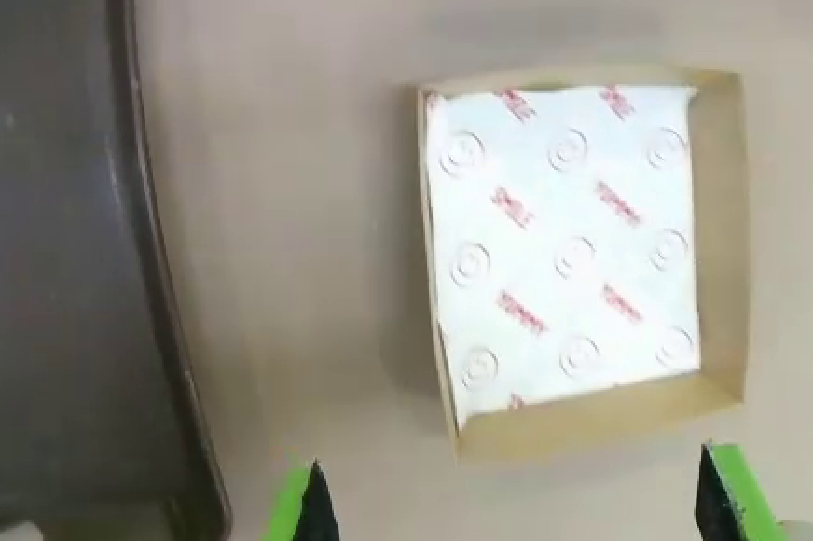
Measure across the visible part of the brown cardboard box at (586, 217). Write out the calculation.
Actual span ≈ 15.5 cm
Edges: (577, 67), (600, 443)
Span in pixels = √((600 − 577)² + (443 − 67)²) = 377 px
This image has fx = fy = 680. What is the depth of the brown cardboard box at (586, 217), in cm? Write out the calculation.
Distance = focal length × actual span ÷ span in pixels = 680 × 15.5 ÷ 377 = 28.0 cm
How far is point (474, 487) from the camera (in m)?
0.291
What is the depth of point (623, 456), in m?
0.307
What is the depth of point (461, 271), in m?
0.267
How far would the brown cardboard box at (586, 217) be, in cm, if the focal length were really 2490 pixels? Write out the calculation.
Distance = focal length × actual span ÷ span in pixels = 2490 × 15.5 ÷ 377 = 102.4 cm
